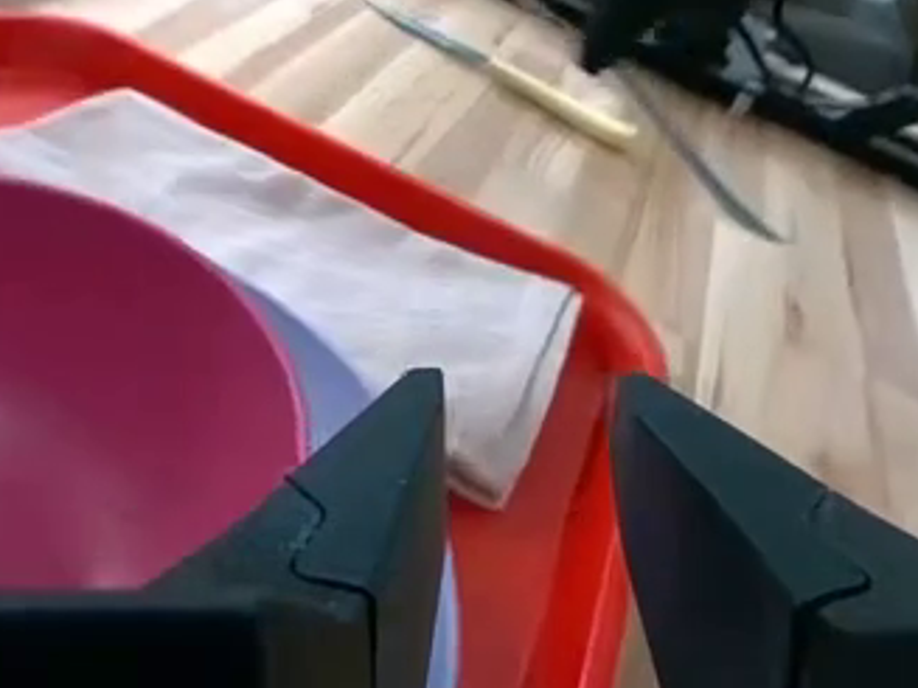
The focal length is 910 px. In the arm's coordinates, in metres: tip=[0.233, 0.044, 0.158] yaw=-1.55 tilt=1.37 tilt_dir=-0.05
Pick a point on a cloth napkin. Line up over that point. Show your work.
Cloth napkin: pixel (411, 304)
Where the gripper would land: below the image
Error right in the image ~ 0.015 m
Error up in the image ~ 0.222 m
Image right, in the arm's axes = (cos(yaw), sin(yaw)) = (cos(-1.55), sin(-1.55)) = (0.021, -1.000)
Image up, in the arm's axes = (-sin(yaw), cos(yaw)) = (1.000, 0.021)
Move = error right * image right + error up * image up = 0.015 * (0.021, -1.000) + 0.222 * (1.000, 0.021) = (0.222, -0.010) m
Goal = tip + move = (0.233, 0.044) + (0.222, -0.010) = (0.455, 0.034) m
Distance to move = sqrt(0.222**2 + (-0.010)**2) = 0.222 m
Lined up before the move (within 0.02 m)? 0.222 >= 0.02, so no
